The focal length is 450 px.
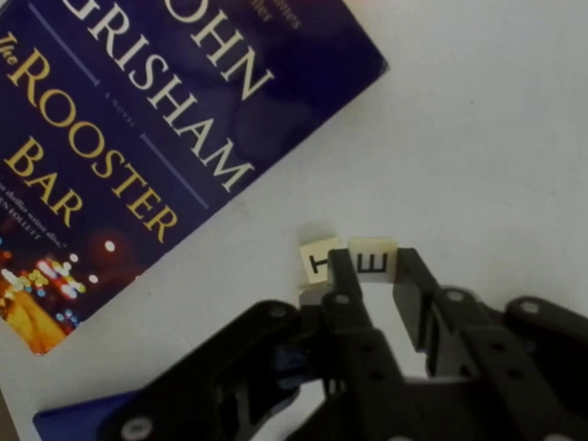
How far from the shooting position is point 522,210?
19.0cm

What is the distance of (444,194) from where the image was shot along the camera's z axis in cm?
19.2

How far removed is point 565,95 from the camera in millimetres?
177

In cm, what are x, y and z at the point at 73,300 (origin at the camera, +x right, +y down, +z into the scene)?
(-9.4, 3.4, 19.1)

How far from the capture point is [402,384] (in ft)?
0.278

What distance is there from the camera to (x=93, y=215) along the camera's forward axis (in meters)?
0.179

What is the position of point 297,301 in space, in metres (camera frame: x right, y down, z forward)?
(0.002, 0.038, 0.211)

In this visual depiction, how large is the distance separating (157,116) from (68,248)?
0.068 m

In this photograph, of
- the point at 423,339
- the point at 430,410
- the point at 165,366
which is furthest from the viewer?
the point at 165,366

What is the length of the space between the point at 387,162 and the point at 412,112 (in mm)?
23

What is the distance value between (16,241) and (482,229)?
196mm

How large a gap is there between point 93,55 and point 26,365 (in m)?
0.168

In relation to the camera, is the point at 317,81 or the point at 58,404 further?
the point at 58,404

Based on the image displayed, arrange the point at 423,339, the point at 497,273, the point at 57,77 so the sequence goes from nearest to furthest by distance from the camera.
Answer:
the point at 423,339 < the point at 57,77 < the point at 497,273

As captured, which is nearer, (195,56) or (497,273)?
(195,56)

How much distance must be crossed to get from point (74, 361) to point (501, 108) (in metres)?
0.235

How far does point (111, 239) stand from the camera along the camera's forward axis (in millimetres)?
182

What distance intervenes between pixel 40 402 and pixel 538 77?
286 millimetres

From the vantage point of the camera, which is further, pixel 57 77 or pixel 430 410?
pixel 57 77

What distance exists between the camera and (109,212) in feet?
0.585

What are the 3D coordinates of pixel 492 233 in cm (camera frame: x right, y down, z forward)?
(8.6, 0.6, 19.4)

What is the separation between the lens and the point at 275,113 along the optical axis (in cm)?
16.1

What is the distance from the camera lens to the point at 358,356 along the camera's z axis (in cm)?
9.3
